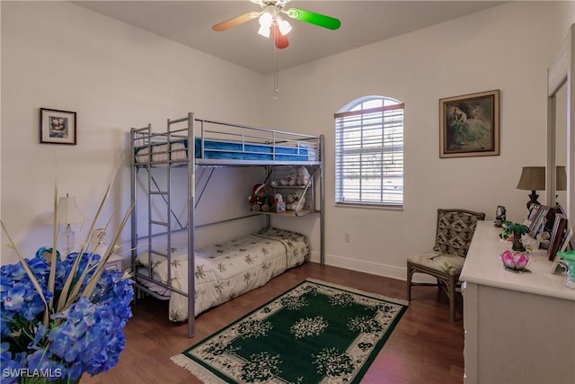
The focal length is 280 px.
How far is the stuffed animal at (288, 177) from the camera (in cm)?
408.2
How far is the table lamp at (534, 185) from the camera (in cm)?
213.7
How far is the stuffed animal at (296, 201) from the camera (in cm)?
401.4
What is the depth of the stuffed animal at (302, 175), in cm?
393.4
